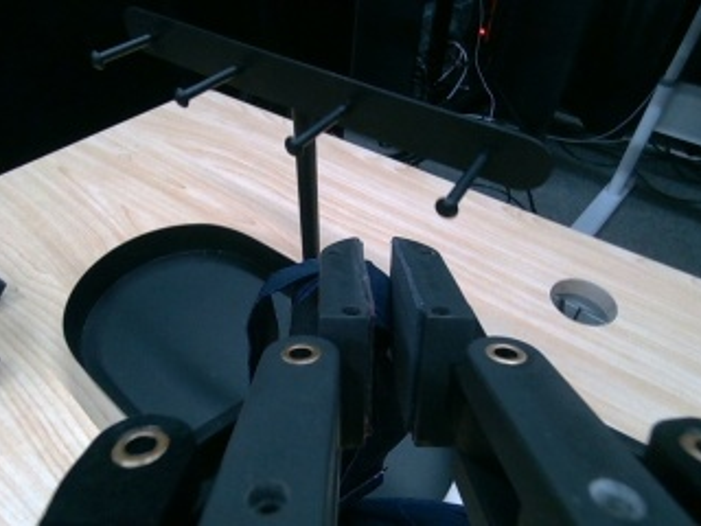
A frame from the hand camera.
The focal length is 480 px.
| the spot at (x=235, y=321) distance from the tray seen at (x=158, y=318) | 2.3 in. |
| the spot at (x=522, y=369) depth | 2.7 in. |
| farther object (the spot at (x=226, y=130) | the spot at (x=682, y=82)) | The spot at (x=682, y=82). |
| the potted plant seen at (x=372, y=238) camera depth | Potted plant not found. |
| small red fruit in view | No. |
